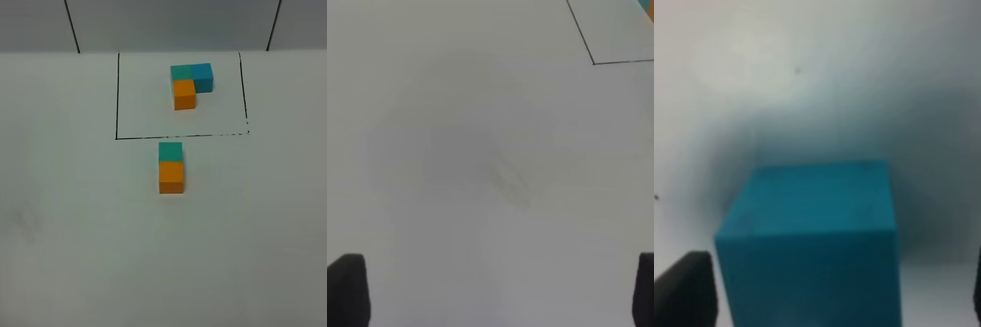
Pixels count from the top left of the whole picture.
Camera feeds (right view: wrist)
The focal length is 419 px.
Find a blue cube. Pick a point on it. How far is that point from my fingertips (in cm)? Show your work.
Where the fingertips would meet: pixel (836, 266), depth ~ 12.0 cm
Blue cube: pixel (813, 237), depth ~ 9.1 cm
Ahead = object depth - fingertip depth = 9.1 - 12.0 = -2.9 cm
Right of the fingertips ~ -0.6 cm
Down from the fingertips ~ -1.4 cm
Straight-line distance = sqrt(ahead**2 + right**2 + down**2) = sqrt((-2.9)**2 + (-0.6)**2 + (-1.4)**2) = 3.3 cm
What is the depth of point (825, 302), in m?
0.096
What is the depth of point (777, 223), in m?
0.094
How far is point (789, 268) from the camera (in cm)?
9.2
